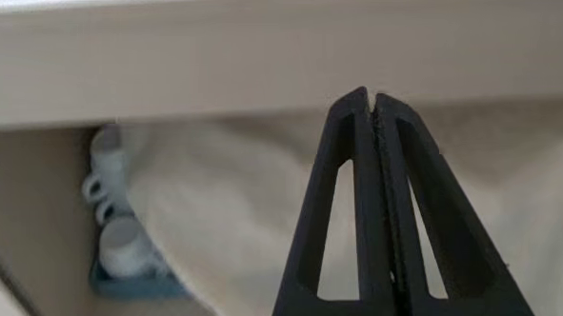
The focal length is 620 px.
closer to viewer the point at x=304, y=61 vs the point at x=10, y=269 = the point at x=304, y=61
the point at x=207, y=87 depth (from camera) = 17 inches
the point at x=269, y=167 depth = 27 inches
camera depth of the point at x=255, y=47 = 16 inches
